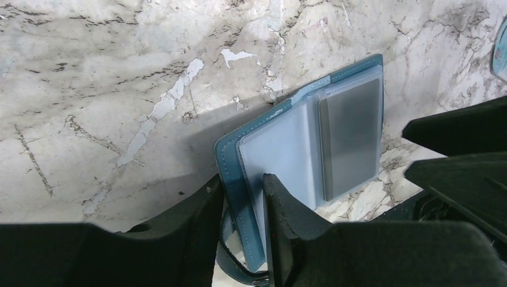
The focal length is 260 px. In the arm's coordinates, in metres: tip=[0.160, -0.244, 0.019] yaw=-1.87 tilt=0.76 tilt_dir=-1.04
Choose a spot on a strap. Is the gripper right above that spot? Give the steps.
Strap: at (238, 274)
Going straight down, the gripper lands at: (243, 179)
Gap right in the image ~ -0.005 m
Gap up in the image ~ -0.069 m
Image right, in the arm's axes = (cos(yaw), sin(yaw)) = (cos(-1.87), sin(-1.87)) = (-0.295, -0.956)
Image up, in the arm's axes = (-sin(yaw), cos(yaw)) = (0.956, -0.295)
Move = gap right * image right + gap up * image up = -0.005 * (-0.295, -0.956) + (-0.069) * (0.956, -0.295) = (-0.064, 0.025) m
Target = tip + move = (0.160, -0.244) + (-0.064, 0.025) = (0.096, -0.219) m
Distance to move = sqrt((-0.064)**2 + 0.025**2) = 0.069 m
Lined up (within 0.02 m)? 0.069 >= 0.02, so no
